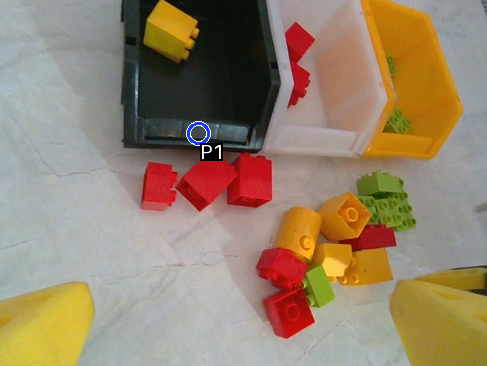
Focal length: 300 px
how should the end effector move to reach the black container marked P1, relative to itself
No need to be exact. left: 3 cm, up: 0 cm and forward: 18 cm
